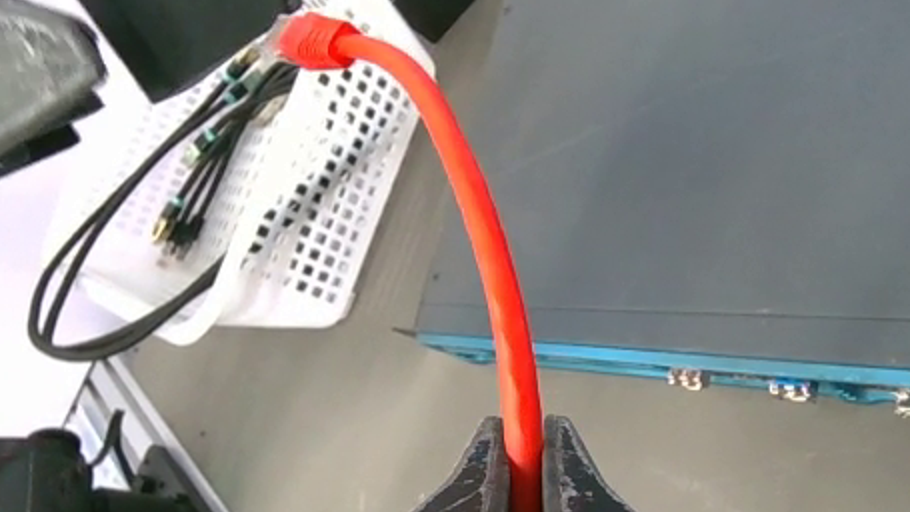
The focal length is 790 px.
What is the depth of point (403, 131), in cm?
50.6
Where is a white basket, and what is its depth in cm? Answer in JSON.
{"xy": [293, 221], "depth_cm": 45.2}
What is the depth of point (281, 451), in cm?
52.2
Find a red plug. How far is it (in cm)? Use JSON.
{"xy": [309, 39], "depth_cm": 20.4}
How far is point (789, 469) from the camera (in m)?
0.297
